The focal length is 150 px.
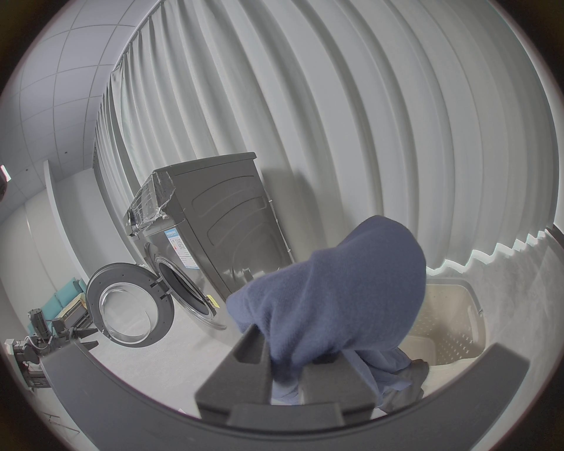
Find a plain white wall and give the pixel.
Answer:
[65,223]

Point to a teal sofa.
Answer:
(61, 292)

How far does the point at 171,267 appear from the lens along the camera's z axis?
0.407 meters

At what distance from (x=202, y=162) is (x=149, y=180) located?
0.143m

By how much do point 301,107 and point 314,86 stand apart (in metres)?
0.117

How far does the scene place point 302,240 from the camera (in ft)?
2.834

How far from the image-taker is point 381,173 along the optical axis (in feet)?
1.910

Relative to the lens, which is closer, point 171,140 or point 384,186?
point 384,186

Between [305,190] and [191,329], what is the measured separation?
1168mm

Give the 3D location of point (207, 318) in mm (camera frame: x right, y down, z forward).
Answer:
(-310, 385, 530)

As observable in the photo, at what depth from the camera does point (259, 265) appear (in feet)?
1.640

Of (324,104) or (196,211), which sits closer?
(196,211)

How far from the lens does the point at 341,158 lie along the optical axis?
2.019 ft

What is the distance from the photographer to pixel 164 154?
0.903 metres

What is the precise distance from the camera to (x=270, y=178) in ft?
2.441

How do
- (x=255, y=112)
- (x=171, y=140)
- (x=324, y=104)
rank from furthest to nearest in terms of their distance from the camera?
(x=171, y=140), (x=255, y=112), (x=324, y=104)

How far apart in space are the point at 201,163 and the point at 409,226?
0.861 metres

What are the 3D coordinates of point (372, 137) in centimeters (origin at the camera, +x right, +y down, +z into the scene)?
(37.6, -36.7, 52.4)

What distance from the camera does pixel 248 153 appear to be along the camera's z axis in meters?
0.538
